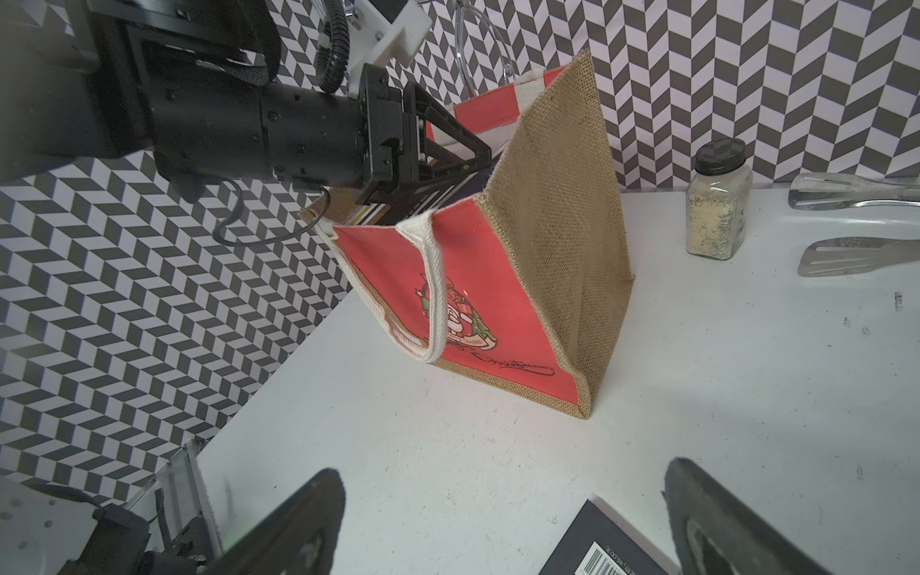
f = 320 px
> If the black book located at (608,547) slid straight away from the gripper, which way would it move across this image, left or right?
right
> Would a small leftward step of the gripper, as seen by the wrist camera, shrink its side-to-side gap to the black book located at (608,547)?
no
